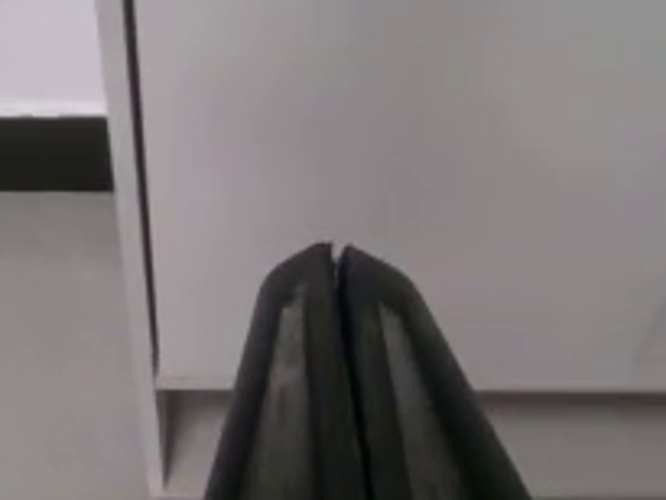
The spot at pixel (27, 381) nearer to the lens than the spot at pixel (609, 125)?
[1] Yes
[2] No
[2] No

Compare the spot at pixel (618, 163) with the spot at pixel (53, 241): which one is closer to the camera?
[1] the spot at pixel (53, 241)
[2] the spot at pixel (618, 163)
[2] the spot at pixel (618, 163)

Please determine how far apart the spot at pixel (664, 89) and the spot at pixel (618, 163) are.
[1] 2 cm
[2] 3 cm
[2] 3 cm

